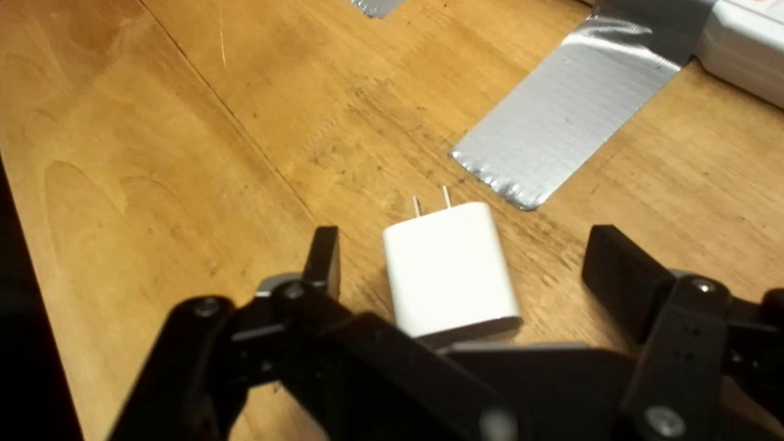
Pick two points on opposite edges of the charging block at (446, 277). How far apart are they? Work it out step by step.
True size: about 4.2 cm
Opposite edges: (391, 292), (505, 263)
Size in the image = sqrt((505 - 391)^2 + (292 - 263)^2) = 118 px
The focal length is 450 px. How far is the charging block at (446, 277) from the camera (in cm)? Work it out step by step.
Depth = focal length * true size / size in the image = 450 * 4.2 / 118 = 16.0 cm
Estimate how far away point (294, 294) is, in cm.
11.0
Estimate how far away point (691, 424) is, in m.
0.067
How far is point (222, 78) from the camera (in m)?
0.288
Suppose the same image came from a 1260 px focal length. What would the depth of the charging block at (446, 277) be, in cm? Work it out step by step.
Depth = focal length * true size / size in the image = 1260 * 4.2 / 118 = 44.8 cm
